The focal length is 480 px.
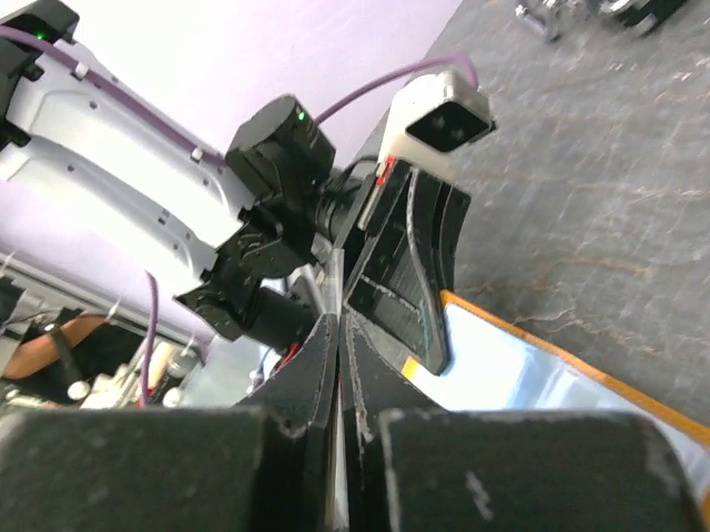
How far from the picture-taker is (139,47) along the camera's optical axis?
67.6 cm

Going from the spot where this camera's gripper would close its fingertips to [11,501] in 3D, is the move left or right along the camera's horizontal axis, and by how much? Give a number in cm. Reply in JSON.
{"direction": "left", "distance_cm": 1.7}

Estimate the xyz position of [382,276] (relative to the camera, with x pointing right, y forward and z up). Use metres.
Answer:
(0.017, 0.302, -0.007)

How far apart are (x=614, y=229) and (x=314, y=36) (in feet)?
1.927

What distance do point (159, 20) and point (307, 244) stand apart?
0.490 metres

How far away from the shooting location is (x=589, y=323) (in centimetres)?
26.5

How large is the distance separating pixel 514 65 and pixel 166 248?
37.6 centimetres

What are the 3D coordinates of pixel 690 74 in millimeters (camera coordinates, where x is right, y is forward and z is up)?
(202, 291, 115)

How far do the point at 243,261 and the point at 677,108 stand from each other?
32.4 centimetres

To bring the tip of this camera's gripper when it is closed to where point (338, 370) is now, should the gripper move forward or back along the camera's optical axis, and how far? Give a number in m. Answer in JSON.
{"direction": "back", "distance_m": 0.052}

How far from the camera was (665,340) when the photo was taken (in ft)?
0.747

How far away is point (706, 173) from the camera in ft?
0.827

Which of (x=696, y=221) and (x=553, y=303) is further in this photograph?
(x=553, y=303)

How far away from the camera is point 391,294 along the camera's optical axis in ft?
0.961

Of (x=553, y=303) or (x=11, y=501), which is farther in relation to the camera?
(x=553, y=303)

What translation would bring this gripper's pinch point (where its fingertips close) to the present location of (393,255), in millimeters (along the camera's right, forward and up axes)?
(28, 152, 24)

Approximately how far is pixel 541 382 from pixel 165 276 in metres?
0.361

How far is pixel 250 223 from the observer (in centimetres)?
37.8

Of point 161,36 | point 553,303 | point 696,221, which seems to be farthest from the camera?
point 161,36

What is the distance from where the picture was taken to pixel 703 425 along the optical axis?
198mm

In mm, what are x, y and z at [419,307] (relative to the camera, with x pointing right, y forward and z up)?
(37, 278, -24)

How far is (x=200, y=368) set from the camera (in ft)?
2.815

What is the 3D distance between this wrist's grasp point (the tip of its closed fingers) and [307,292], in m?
0.452

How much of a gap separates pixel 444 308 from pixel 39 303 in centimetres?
75.4

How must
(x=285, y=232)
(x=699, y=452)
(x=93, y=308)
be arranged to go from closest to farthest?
1. (x=699, y=452)
2. (x=285, y=232)
3. (x=93, y=308)

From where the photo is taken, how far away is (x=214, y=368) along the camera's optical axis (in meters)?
0.791
